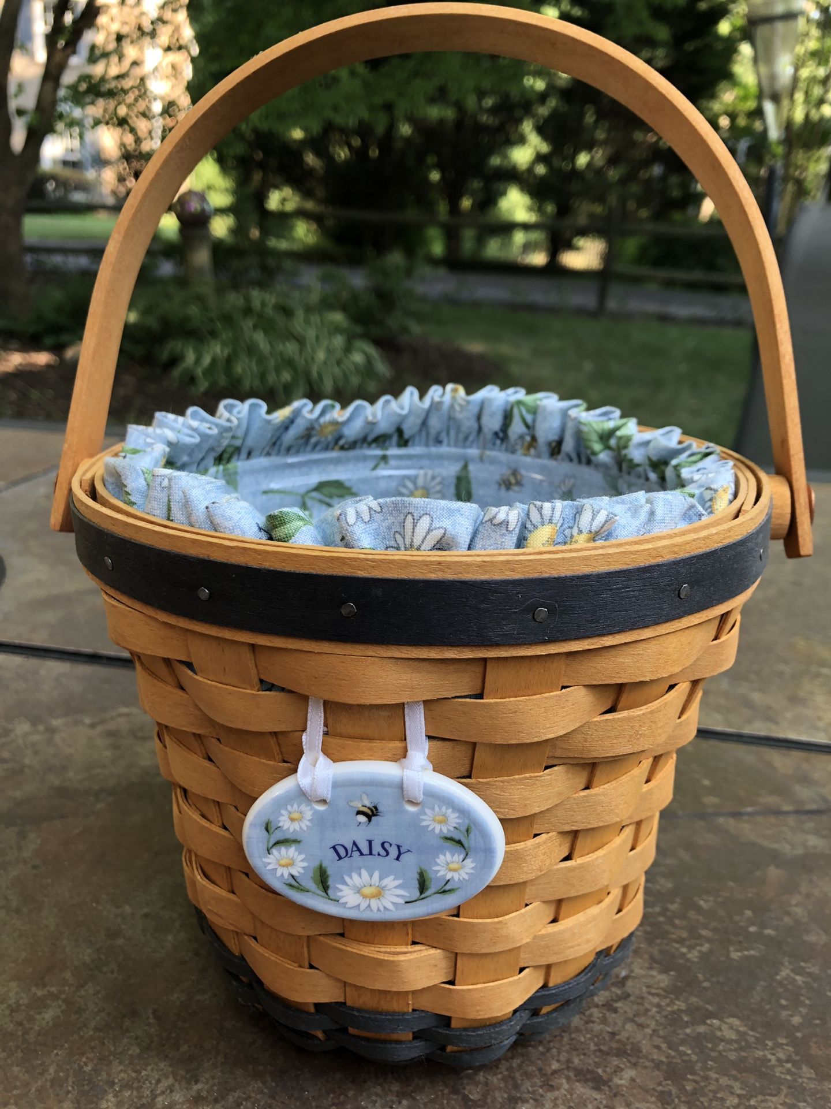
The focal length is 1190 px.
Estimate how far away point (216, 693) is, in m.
0.268
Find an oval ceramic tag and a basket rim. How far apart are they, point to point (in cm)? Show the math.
Oval ceramic tag: pixel (374, 843), depth ~ 27.0 cm
Basket rim: pixel (427, 560), depth ~ 24.7 cm
Gap across the image ~ 6.5 cm
Depth gap = 27.0 - 24.7 = 2.3 cm
Straight-line distance = sqrt(gap across the image**2 + depth gap**2) = sqrt(6.5**2 + 2.3**2) = 6.9 cm
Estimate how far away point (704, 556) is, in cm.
26.4
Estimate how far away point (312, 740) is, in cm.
26.4
